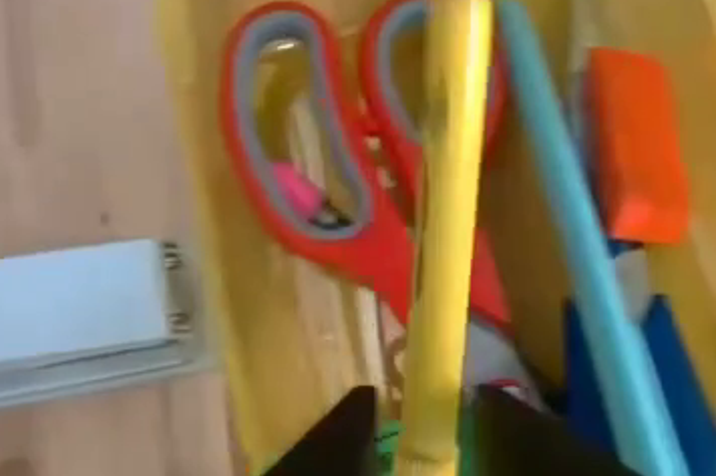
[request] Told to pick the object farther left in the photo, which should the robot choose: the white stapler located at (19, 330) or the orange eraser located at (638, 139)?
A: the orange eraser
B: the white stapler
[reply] B
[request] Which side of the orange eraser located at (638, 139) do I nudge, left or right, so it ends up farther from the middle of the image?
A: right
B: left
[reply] B
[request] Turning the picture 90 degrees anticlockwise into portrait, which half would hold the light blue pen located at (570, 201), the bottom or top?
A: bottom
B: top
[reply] B
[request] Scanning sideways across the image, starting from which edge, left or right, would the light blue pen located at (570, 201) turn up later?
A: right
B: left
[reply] B
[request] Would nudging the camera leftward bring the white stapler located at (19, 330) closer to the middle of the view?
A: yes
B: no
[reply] A
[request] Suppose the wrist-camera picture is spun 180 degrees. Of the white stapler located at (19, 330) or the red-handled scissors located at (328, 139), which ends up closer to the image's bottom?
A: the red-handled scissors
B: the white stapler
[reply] A
